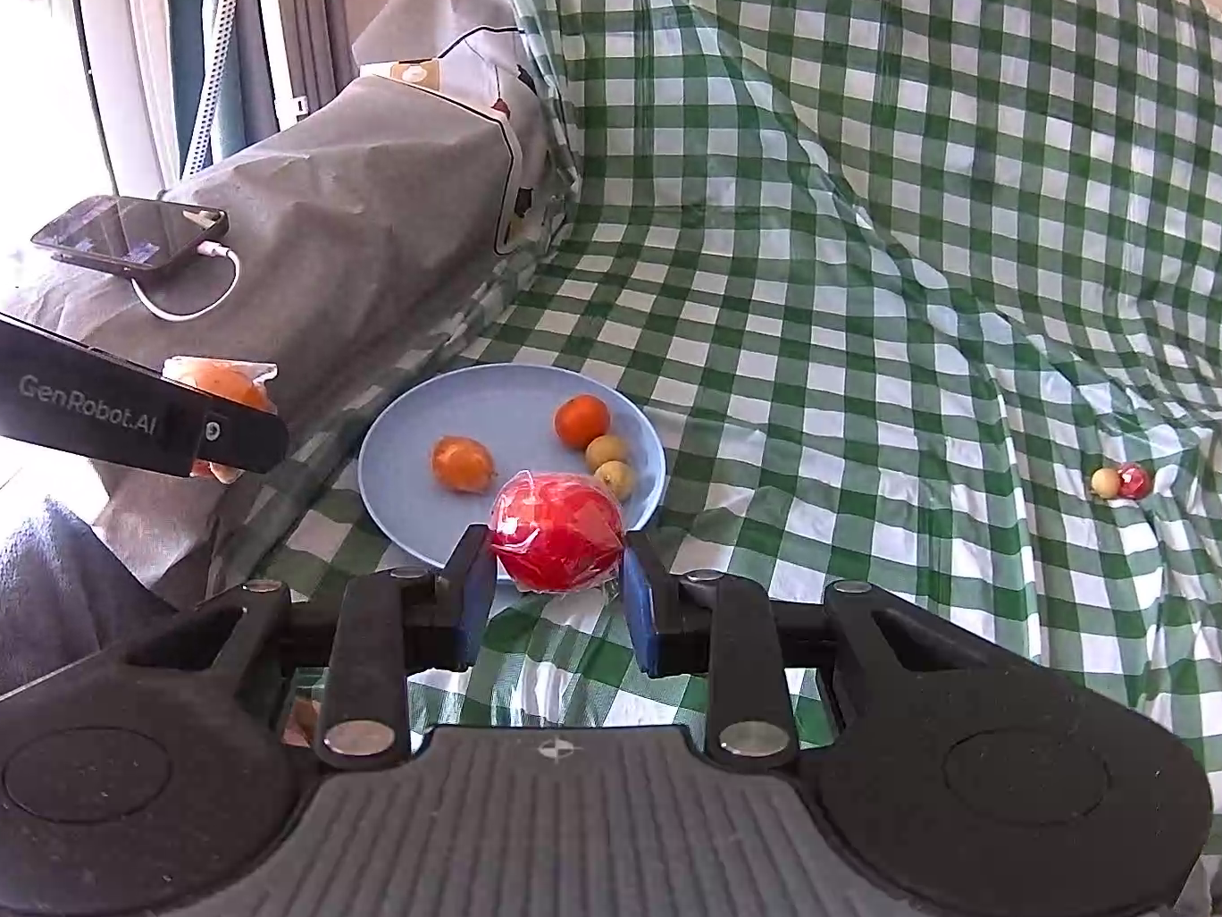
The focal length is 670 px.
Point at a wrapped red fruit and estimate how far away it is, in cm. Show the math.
Pixel: (557, 528)
Opposite edges: (490, 529), (622, 536)
Size in pixels = sqrt((622 - 490)^2 + (536 - 529)^2) = 132 px
Physical size: about 2.6 cm
Depth = focal length * physical size / size in pixels = 670 * 2.6 / 132 = 13.2 cm
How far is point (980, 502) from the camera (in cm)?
41.5
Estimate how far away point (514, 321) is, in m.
0.595
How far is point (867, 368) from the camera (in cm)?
54.0
